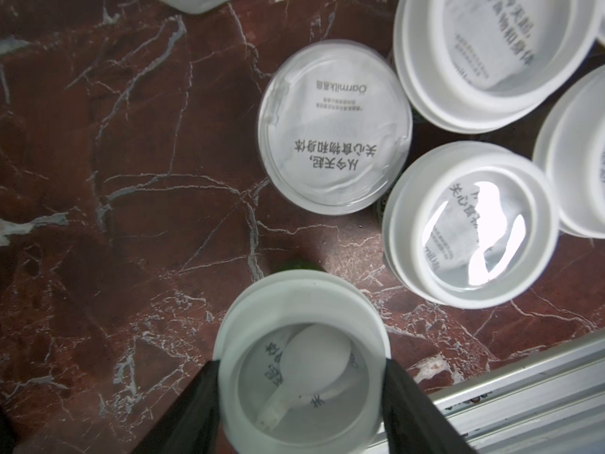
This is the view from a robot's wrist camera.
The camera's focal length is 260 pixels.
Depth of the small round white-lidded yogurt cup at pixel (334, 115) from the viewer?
11.9 centimeters

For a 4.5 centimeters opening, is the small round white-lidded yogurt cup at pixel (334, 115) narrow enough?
No

